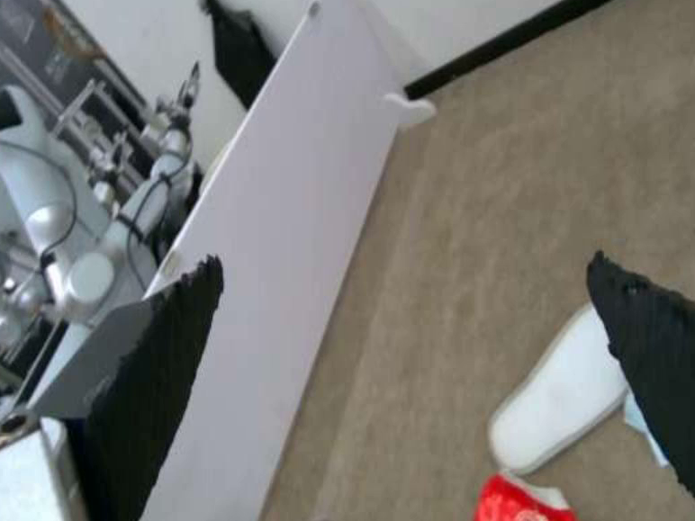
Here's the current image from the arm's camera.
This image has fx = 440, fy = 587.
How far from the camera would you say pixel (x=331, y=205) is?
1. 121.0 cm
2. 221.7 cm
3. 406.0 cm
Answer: 1
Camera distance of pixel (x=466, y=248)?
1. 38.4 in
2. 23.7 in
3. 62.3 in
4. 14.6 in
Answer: 1
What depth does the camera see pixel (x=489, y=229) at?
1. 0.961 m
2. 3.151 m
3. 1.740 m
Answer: 1
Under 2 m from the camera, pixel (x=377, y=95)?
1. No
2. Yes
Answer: 2
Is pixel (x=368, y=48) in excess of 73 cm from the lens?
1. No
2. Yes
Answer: 2
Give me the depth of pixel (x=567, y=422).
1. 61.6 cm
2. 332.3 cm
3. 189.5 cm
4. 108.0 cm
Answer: 1
